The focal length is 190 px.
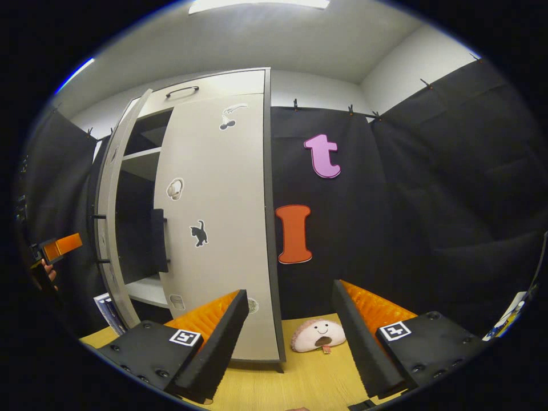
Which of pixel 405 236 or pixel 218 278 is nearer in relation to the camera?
pixel 218 278

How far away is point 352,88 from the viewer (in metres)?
1.469

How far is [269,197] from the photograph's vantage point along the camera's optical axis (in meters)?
0.362

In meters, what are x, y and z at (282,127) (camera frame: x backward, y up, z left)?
(-0.946, 0.505, -0.045)

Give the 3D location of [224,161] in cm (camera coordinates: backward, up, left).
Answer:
(-36.5, 10.4, 10.5)

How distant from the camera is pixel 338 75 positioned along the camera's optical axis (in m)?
1.488

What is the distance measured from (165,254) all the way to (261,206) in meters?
0.220

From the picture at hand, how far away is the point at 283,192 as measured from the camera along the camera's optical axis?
2.950ft

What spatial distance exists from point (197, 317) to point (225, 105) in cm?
48.1

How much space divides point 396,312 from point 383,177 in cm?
102.6

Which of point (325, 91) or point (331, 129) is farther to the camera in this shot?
point (325, 91)

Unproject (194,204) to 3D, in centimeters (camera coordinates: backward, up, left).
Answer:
(-34.9, 0.4, 16.4)

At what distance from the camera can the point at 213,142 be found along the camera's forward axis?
0.370 metres

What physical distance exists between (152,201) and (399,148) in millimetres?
1294

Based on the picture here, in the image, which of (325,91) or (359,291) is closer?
(359,291)

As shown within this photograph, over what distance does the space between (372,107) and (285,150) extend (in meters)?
1.331

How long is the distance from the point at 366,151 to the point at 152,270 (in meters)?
1.302

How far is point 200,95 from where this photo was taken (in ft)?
1.398

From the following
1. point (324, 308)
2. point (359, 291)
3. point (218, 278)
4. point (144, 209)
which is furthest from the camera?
point (324, 308)

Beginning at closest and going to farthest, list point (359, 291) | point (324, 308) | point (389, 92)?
1. point (359, 291)
2. point (324, 308)
3. point (389, 92)

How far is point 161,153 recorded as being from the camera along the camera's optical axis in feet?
1.200

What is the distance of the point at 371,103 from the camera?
1.420 m

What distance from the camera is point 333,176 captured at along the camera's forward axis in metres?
0.908
